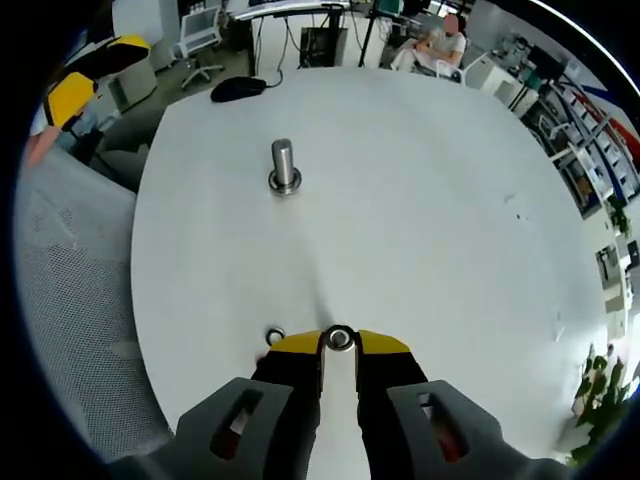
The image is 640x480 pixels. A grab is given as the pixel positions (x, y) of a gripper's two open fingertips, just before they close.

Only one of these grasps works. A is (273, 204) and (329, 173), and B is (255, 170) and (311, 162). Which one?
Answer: B

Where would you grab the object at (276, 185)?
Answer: [[263, 170], [303, 164]]

